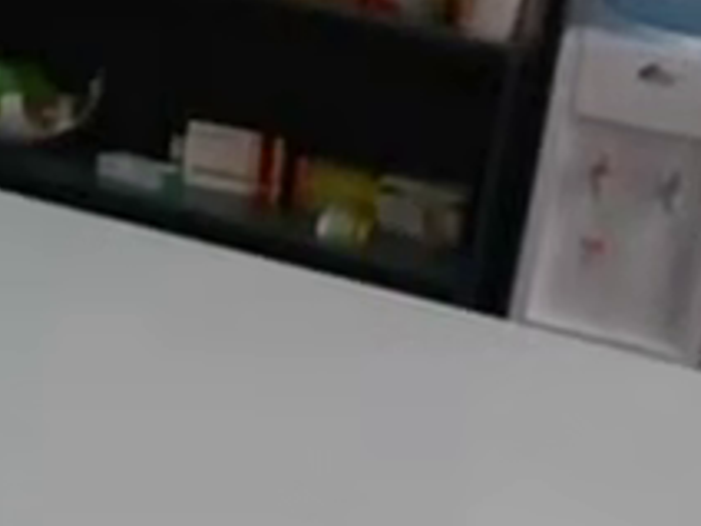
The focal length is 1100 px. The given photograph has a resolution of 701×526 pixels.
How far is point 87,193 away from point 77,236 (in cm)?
122.5

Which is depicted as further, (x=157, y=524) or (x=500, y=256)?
(x=500, y=256)

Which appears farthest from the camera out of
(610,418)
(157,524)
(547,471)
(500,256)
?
(500,256)

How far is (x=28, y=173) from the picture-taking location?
1965mm

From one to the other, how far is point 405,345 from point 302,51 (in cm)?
141.9

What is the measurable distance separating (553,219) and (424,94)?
1.443ft

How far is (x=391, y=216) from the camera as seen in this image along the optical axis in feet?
6.322

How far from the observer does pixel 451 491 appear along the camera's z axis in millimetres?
496

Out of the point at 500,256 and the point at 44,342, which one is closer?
the point at 44,342

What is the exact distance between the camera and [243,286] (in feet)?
2.305

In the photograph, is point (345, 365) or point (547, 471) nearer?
point (547, 471)

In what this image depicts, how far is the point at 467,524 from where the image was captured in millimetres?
474

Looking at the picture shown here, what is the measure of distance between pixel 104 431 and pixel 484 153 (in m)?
1.481

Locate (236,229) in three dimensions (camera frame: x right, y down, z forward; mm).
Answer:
(-184, -53, 1878)

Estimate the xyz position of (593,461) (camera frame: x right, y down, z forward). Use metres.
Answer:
(0.124, 0.100, 0.540)

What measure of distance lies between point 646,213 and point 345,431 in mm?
1133

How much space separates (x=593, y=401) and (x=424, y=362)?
9.9cm

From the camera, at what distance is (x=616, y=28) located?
1603mm

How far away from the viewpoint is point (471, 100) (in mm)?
1917

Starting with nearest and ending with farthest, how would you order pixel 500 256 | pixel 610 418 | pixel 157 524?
1. pixel 157 524
2. pixel 610 418
3. pixel 500 256

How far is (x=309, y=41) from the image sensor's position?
1.989 m

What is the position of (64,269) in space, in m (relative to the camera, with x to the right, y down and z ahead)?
(-0.170, 0.005, 0.689)

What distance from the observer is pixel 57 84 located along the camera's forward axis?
216.4 centimetres
